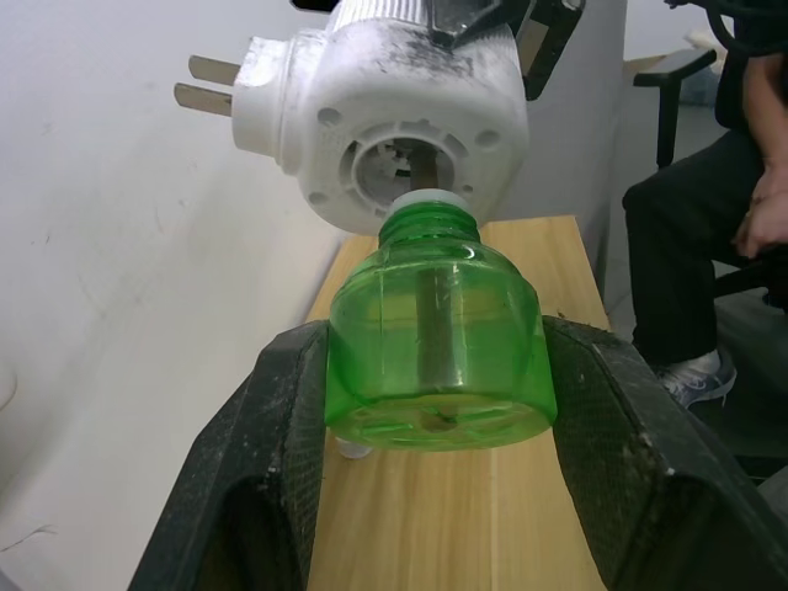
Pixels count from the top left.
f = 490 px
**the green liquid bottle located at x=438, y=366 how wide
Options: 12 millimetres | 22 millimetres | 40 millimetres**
40 millimetres

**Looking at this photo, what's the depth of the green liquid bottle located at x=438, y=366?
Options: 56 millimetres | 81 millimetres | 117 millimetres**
81 millimetres

